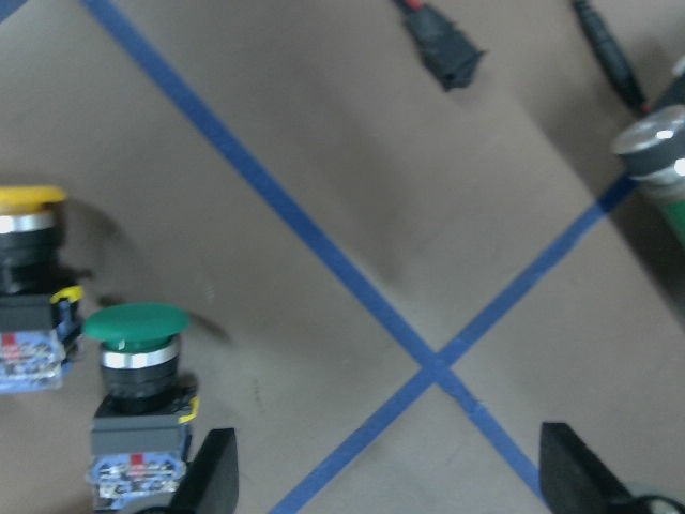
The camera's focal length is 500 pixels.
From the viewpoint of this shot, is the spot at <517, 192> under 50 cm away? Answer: yes
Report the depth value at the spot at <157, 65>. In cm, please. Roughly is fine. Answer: 21 cm
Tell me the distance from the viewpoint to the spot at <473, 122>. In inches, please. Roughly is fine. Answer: 9 in
